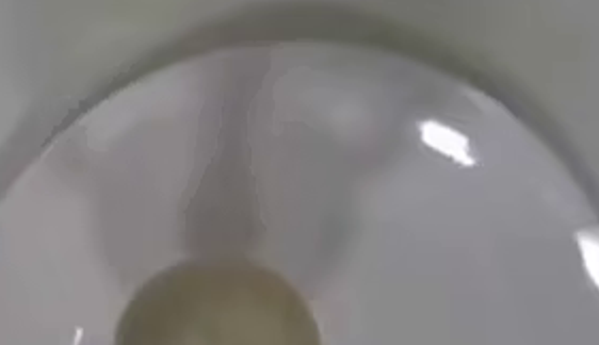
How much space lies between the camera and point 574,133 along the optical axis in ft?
1.21

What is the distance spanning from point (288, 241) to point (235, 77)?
7.9 cm

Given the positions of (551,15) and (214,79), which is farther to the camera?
(551,15)

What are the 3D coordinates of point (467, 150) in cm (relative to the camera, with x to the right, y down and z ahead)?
(7.7, -1.0, 34.5)

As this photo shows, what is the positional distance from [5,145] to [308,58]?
0.14 meters

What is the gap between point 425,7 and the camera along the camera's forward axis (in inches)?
13.77

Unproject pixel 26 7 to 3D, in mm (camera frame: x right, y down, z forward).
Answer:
(-122, -74, 302)

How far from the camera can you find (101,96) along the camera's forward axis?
0.31 meters

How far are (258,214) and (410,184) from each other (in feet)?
0.24

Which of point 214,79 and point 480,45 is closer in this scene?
point 214,79

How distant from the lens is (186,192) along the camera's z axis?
0.31m

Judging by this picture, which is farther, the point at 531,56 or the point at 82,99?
the point at 531,56

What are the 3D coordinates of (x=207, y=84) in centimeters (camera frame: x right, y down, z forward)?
(-4.2, -4.0, 31.6)

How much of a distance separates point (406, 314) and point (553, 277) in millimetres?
73

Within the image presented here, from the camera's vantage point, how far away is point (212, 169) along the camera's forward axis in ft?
1.04

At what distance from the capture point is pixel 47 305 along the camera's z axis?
0.30 metres

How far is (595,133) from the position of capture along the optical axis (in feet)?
1.22

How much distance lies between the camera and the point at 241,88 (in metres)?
0.32

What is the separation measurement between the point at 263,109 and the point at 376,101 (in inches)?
2.10

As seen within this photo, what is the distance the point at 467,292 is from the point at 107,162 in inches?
7.16

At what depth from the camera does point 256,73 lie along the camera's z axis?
32.2cm
